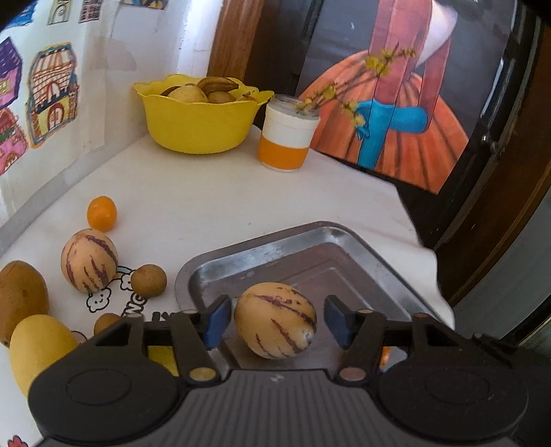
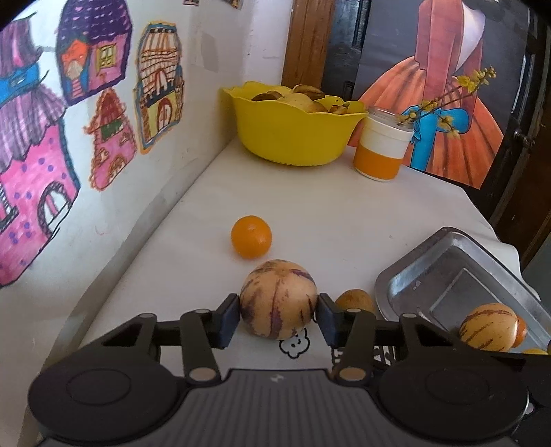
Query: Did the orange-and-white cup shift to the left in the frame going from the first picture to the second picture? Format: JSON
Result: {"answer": "no"}
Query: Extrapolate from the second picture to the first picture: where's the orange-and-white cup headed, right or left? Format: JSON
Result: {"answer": "left"}
